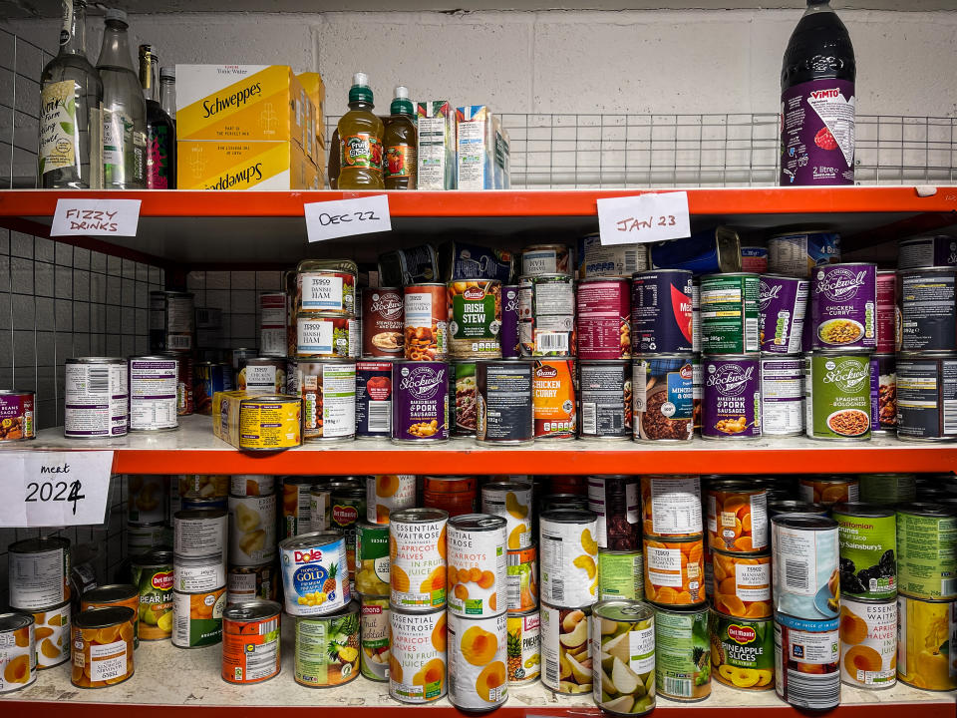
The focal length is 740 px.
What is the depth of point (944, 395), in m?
0.97
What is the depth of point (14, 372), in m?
1.45
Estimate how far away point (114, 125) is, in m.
1.02
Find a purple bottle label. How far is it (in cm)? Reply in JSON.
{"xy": [817, 134], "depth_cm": 98.7}
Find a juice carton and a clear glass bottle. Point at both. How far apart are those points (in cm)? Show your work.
Juice carton: at (436, 146), depth ≈ 103.4 cm
Clear glass bottle: at (121, 110), depth ≈ 102.7 cm
Offset across the image ≈ 44.0 cm
Depth offset = 103.4 − 102.7 = 0.7 cm
Total distance = √(offset across the image² + depth offset²) = √(44.0² + 0.7²) = 44.0 cm
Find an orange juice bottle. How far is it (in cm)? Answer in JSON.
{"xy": [360, 140], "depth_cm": 105.0}
